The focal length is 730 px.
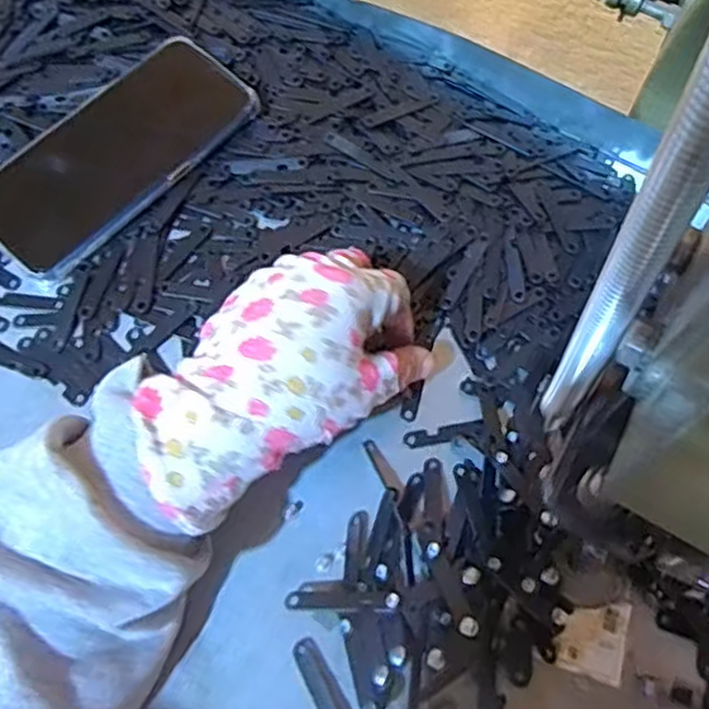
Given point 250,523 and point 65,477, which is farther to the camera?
point 250,523

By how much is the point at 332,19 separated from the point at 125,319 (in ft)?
0.800

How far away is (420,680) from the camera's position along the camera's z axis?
35.1 cm

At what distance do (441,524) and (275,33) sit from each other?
328mm

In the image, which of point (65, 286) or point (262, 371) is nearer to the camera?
point (262, 371)

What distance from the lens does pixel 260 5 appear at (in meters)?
0.485

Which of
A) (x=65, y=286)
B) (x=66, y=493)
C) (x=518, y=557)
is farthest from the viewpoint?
(x=65, y=286)

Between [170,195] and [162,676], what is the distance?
246 mm

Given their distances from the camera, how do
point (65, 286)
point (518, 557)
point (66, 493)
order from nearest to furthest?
point (66, 493), point (518, 557), point (65, 286)

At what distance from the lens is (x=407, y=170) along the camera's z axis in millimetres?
441

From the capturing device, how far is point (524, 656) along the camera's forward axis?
13.76 inches

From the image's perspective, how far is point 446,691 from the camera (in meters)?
0.351

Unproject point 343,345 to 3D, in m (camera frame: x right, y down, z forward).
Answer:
(-0.004, -0.005, 0.321)

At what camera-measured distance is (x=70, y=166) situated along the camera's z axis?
0.447 meters

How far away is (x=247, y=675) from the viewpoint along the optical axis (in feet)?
1.168

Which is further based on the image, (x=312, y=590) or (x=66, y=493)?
(x=312, y=590)

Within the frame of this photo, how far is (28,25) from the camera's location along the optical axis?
1.574ft

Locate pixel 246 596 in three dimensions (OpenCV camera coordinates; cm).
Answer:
(-4.7, 10.8, 36.8)

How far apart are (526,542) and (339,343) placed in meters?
0.128

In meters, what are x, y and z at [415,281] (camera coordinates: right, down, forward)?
(0.036, -0.043, 0.420)

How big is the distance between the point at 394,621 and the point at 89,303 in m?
0.229

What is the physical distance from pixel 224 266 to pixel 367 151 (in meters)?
0.112

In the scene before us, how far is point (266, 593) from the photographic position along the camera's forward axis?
36.9 cm
